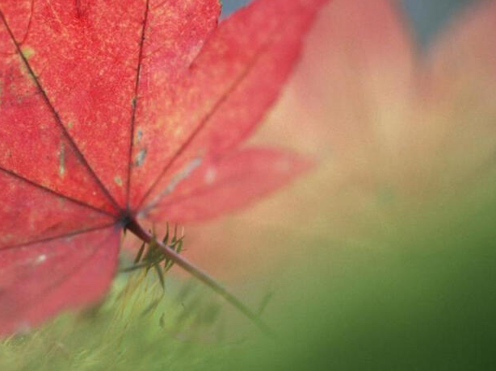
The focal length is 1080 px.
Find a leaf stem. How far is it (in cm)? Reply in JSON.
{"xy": [197, 274], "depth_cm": 10.3}
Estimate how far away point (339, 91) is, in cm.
14.3
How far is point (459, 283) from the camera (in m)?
0.076
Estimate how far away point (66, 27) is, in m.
0.113
